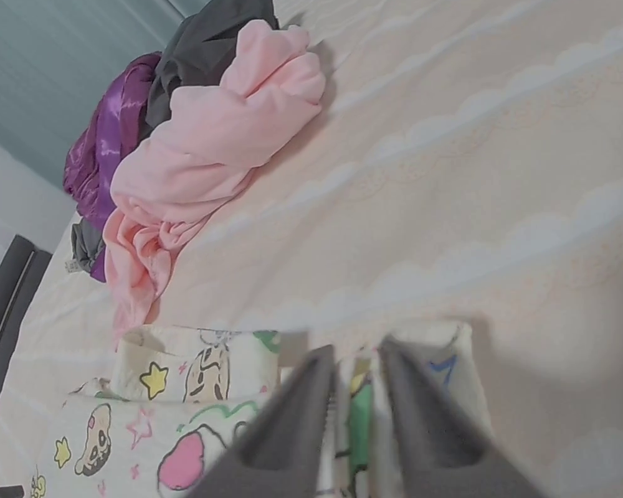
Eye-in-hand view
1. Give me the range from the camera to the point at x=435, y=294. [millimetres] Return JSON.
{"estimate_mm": 118}
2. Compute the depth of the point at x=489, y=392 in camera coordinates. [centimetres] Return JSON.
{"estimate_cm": 9.2}
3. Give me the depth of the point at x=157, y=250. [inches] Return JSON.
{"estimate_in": 10.6}
